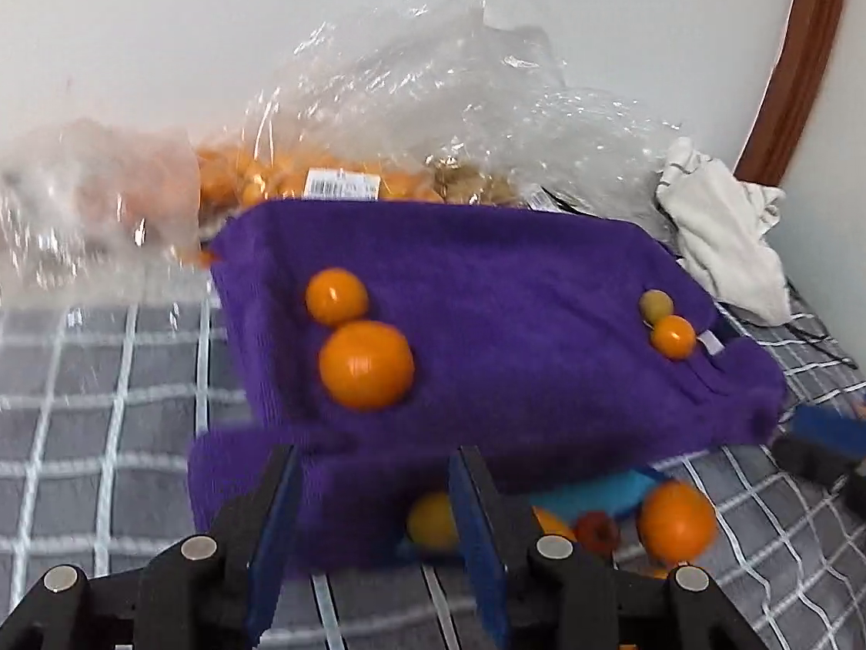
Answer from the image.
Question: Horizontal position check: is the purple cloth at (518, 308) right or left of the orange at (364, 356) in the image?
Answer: right

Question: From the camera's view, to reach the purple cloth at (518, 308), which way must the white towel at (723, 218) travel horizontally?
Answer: left

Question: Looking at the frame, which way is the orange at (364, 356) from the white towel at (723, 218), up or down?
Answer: down

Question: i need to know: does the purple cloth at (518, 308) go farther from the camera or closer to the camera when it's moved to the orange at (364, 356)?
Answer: closer

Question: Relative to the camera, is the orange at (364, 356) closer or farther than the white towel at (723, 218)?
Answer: closer

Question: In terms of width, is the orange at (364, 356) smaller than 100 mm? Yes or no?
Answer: yes

